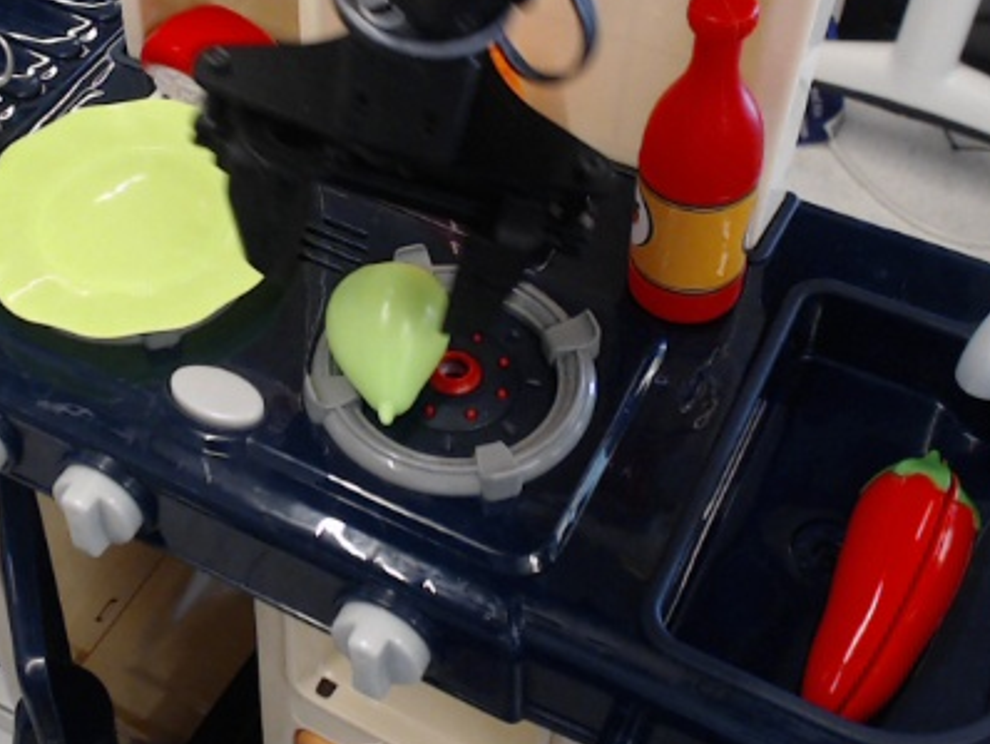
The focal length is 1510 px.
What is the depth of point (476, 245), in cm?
36.5
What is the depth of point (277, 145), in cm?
37.0
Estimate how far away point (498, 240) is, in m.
0.36
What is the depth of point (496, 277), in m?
0.37
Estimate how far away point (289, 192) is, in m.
0.39
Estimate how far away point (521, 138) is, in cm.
35.6
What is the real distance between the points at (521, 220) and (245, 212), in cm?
7.0
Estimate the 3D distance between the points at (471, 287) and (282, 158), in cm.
5.8
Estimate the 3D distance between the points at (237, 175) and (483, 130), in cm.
6.1
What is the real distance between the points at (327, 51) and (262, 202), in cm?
4.1
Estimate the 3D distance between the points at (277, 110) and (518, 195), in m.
0.06
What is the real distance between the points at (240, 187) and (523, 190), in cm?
7.0
